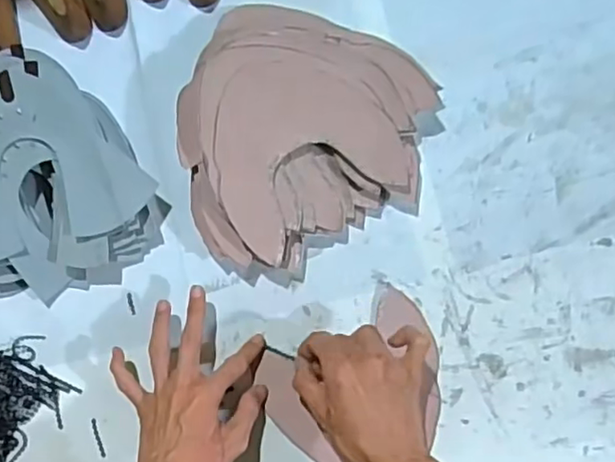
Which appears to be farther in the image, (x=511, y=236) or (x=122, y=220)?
(x=511, y=236)

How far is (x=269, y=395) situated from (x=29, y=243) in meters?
0.28

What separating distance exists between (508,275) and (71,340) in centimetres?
42.6

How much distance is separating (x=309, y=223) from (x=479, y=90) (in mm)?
216

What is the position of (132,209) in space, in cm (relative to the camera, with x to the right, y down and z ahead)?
(-16.9, -2.1, 58.0)

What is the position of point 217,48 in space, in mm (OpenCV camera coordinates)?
(-88, -166, 594)

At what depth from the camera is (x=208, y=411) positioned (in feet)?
1.66

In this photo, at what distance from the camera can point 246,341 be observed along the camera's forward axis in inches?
23.28

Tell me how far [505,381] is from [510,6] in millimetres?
362

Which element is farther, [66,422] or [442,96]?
[442,96]

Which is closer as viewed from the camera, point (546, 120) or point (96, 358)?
point (96, 358)

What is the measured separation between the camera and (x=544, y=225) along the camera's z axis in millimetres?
633

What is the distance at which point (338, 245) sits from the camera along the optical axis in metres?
0.62

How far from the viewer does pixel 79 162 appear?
0.57m

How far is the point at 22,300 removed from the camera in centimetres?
59.6

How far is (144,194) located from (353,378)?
26.1cm

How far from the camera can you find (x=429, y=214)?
0.63m

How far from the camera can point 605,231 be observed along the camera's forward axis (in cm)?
63.6

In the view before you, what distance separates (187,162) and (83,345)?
0.686ft

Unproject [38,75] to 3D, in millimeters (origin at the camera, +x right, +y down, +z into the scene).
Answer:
(-255, -146, 572)

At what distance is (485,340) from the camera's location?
1.994 ft
